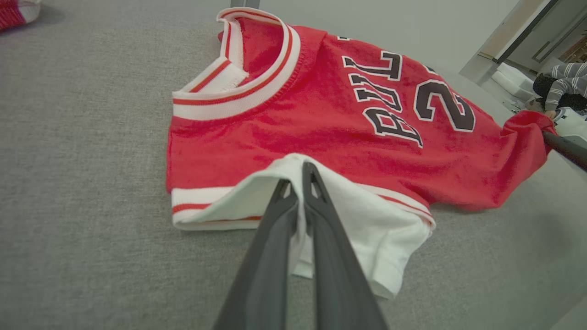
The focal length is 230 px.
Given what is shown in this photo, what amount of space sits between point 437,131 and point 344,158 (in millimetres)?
124

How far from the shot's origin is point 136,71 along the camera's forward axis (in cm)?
17.1

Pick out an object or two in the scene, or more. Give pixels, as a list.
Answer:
- white sleeve (376, 220)
- person (567, 76)

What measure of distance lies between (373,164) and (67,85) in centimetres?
22.2

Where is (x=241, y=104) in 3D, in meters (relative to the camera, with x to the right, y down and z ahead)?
(-0.037, -0.039, 0.160)

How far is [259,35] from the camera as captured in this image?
0.700 feet

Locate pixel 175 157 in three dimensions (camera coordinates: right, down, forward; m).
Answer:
(-0.068, -0.001, 0.129)

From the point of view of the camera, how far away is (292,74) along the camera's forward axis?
7.16 inches

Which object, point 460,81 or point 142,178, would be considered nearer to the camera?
point 142,178

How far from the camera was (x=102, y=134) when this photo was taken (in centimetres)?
13.1

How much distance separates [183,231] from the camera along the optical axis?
11.6 cm

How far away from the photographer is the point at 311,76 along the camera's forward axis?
0.640 ft

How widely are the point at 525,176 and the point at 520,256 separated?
82 mm

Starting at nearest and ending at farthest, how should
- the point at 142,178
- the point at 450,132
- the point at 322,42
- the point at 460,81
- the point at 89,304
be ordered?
the point at 89,304 → the point at 142,178 → the point at 322,42 → the point at 450,132 → the point at 460,81

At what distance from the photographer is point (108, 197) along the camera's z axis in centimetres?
11.3

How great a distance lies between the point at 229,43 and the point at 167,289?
197 millimetres

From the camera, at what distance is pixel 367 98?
18.4 cm

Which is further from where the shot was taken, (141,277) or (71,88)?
(71,88)
